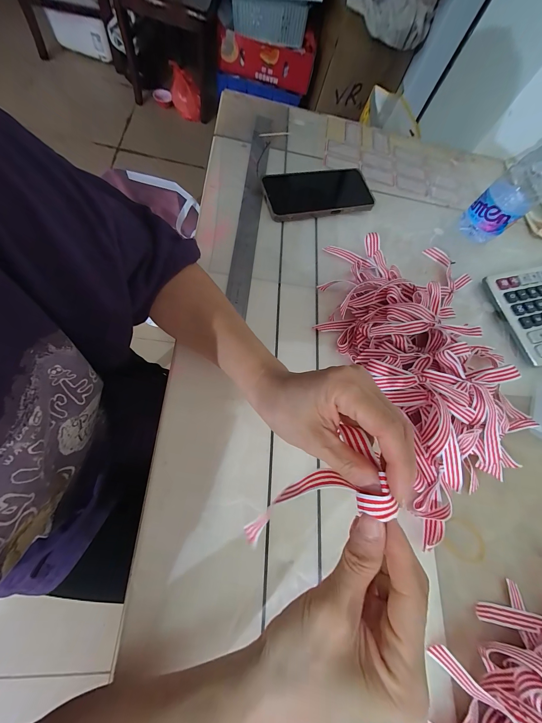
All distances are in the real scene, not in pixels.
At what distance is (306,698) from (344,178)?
0.532m

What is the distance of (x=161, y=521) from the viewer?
0.250 m

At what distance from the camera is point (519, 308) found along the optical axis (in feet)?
1.281

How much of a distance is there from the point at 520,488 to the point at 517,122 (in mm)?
653

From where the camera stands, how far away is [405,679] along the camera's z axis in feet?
0.408

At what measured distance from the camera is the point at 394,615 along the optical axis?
0.450 feet

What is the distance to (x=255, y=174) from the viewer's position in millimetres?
405

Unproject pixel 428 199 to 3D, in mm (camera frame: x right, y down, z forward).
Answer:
(265, -272, 459)

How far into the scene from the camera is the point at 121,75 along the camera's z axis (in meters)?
1.453

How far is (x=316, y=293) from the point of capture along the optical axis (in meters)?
0.355

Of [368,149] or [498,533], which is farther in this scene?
[368,149]

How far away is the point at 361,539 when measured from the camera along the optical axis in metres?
0.156

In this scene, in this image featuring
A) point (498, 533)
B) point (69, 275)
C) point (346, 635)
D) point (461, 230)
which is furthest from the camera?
point (461, 230)

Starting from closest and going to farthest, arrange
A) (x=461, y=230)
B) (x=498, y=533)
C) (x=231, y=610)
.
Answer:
(x=231, y=610) < (x=498, y=533) < (x=461, y=230)

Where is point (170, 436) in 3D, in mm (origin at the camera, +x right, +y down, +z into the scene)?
(-101, 76, 274)

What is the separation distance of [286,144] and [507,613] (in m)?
0.647

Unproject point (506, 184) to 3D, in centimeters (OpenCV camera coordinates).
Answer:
(33.0, -24.8, 38.2)

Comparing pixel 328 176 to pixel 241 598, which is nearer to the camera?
pixel 241 598

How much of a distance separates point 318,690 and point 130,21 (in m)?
2.238

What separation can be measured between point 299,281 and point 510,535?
0.375 m

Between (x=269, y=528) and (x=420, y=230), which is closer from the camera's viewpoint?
(x=269, y=528)

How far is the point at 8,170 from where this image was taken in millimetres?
151

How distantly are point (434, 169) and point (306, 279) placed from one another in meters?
0.365
